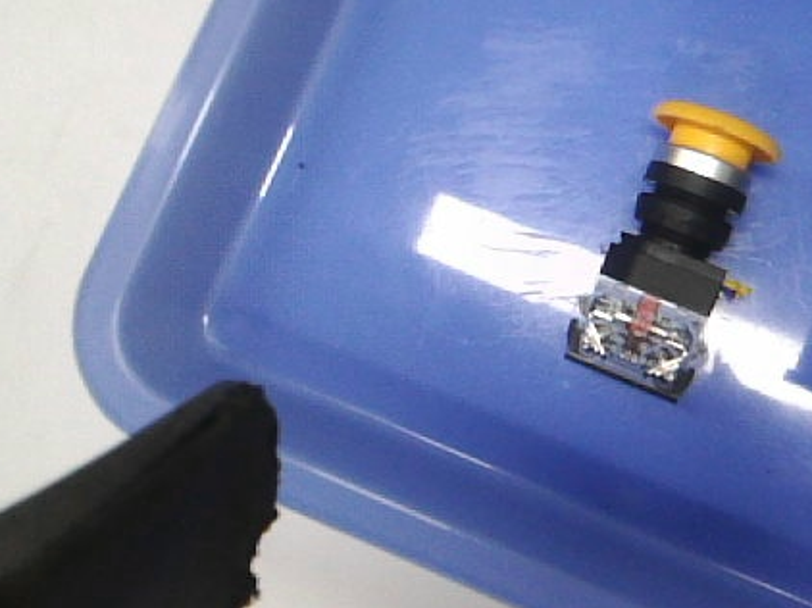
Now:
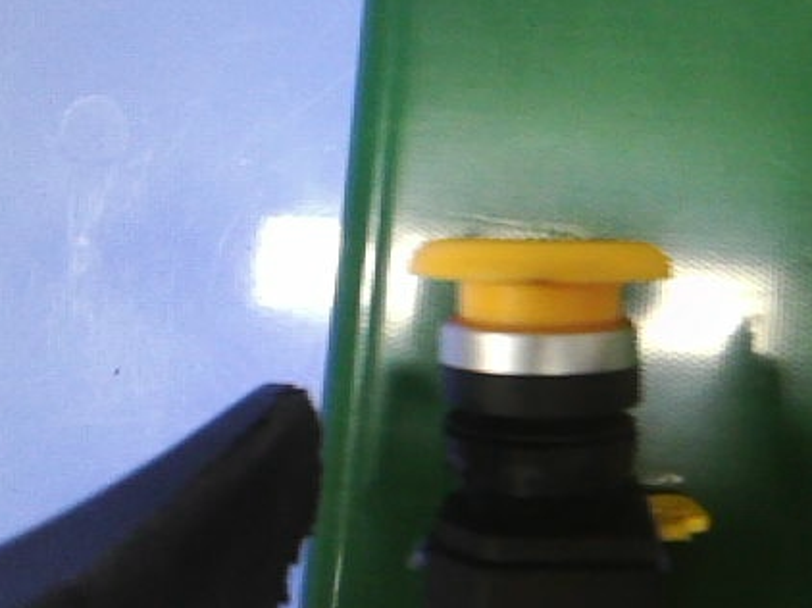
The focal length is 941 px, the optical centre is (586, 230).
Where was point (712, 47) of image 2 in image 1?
out of view
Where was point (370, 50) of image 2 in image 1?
out of view
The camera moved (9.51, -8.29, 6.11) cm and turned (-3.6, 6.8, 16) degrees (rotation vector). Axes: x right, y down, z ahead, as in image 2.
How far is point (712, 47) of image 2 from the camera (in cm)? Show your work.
Match in image 1: out of view, so can't triangulate
Depth by eye ≈ 16.1 cm
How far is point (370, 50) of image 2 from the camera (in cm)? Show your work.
Match in image 1: out of view, so can't triangulate
Depth by eye ≈ 16.2 cm
